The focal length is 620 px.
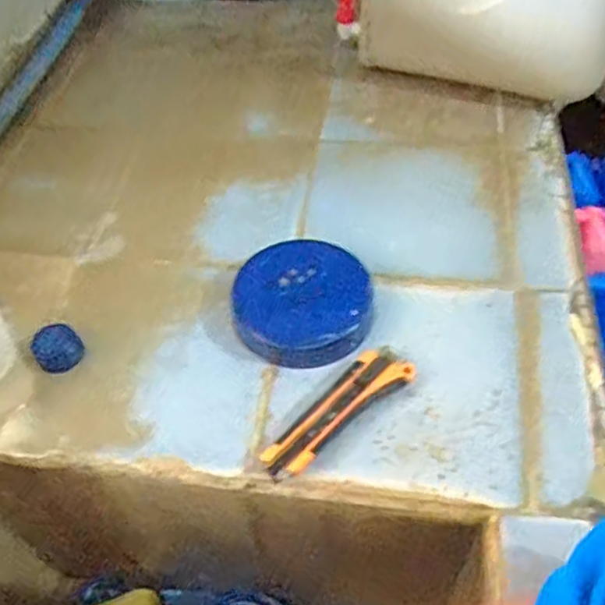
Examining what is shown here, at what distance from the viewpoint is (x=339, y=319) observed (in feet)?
1.64

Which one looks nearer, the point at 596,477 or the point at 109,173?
the point at 596,477

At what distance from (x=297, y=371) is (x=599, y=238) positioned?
1162 millimetres

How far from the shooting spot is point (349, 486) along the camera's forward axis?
43.3 cm

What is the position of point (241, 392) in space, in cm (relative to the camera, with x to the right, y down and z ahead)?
(-4.8, 7.1, 48.6)

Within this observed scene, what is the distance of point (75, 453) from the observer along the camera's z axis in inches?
18.13

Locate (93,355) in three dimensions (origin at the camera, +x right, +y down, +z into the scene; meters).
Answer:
(-0.176, 0.045, 0.523)

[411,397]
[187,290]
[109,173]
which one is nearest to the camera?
[411,397]

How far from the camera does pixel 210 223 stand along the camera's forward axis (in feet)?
2.02

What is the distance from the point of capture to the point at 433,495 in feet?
1.40

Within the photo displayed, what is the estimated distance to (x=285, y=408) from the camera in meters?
0.47

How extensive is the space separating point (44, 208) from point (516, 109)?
54.3cm

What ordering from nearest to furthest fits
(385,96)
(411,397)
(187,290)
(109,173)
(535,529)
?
(535,529) < (411,397) < (187,290) < (109,173) < (385,96)

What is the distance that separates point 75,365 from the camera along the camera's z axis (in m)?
0.52

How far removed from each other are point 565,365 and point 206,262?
0.33 metres

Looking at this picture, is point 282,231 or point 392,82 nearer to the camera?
point 282,231

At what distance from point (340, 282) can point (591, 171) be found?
1.28m

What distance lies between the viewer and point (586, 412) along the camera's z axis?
1.519 ft

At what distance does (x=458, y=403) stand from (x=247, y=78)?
0.51m

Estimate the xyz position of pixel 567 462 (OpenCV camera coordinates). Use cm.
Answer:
(18.6, 11.3, 43.6)

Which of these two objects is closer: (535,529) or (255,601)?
(535,529)

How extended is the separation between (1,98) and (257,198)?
1.195 ft

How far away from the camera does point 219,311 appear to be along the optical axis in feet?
1.77
